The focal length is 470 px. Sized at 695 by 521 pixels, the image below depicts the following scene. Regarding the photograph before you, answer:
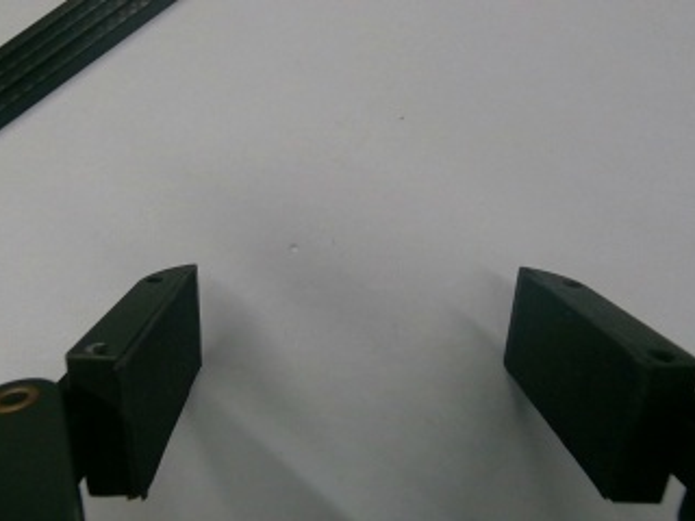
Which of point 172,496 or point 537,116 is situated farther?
point 537,116

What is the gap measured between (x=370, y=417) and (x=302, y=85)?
9.9 centimetres

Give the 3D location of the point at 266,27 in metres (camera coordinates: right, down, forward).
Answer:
(-0.027, -0.078, 0.155)

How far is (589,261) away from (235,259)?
89 millimetres

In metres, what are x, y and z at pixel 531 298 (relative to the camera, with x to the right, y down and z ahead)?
(0.032, 0.007, 0.087)

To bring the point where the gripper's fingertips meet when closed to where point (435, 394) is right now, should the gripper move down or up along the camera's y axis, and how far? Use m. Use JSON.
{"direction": "down", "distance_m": 0.023}

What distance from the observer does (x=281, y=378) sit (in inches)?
4.12

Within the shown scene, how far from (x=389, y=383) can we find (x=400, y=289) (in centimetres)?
2.3

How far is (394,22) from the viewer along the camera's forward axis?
16.1 centimetres

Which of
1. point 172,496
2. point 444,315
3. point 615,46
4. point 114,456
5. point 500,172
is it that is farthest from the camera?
point 615,46

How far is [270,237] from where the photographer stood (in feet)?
0.39

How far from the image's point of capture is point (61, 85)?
0.451ft

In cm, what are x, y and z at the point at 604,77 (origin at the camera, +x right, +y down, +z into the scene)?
(8.1, -5.8, 15.6)

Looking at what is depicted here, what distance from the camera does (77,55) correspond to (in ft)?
0.46

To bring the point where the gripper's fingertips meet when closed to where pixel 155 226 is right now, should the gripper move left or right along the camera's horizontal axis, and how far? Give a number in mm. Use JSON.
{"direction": "left", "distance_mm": 49}

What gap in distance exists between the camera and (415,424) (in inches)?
4.06

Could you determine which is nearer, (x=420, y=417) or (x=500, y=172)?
(x=420, y=417)

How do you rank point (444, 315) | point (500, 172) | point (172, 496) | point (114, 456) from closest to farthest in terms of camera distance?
point (114, 456)
point (172, 496)
point (444, 315)
point (500, 172)

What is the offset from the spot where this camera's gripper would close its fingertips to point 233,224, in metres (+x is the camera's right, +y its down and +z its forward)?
(-0.029, -0.016, 0.008)

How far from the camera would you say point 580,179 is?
136 mm

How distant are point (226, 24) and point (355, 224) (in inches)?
3.43

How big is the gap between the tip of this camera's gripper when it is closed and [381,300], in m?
0.01

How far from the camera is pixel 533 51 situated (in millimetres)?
159

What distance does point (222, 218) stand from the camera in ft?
0.40

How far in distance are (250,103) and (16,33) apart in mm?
86

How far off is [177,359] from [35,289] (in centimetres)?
5.8

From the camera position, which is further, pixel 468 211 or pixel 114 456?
pixel 468 211
